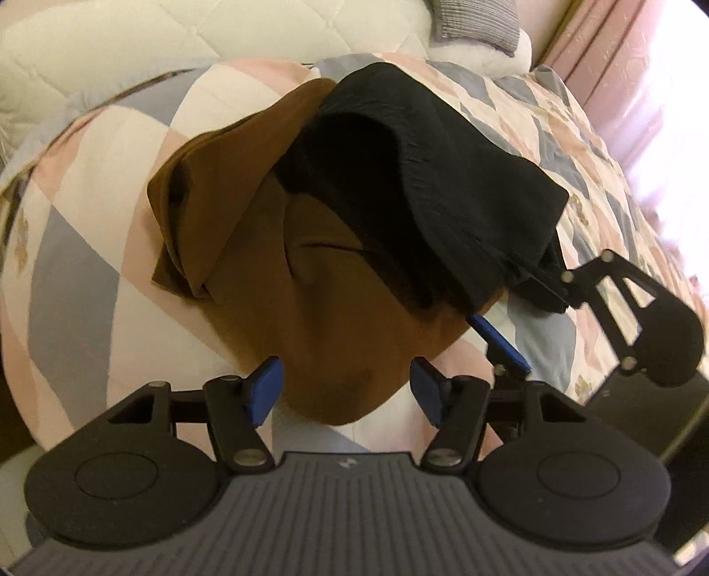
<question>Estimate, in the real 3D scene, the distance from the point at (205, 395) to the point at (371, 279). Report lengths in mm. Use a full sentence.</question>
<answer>The straight-line distance between the point at (205, 395) and the point at (371, 279) is 142 mm.</answer>
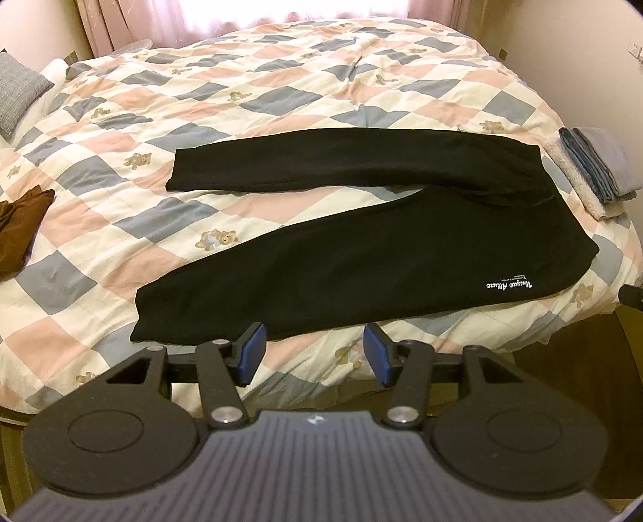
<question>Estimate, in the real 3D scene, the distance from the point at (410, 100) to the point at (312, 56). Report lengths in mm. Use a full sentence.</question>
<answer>The straight-line distance between the point at (410, 100) and the point at (312, 56) is 410 mm.</answer>
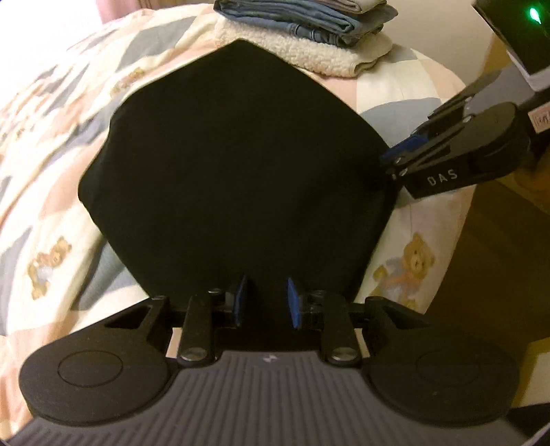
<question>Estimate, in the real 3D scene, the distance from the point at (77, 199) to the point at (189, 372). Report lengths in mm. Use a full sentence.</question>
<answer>The straight-line distance between the point at (77, 199) and the point at (189, 372) is 256 mm.</answer>
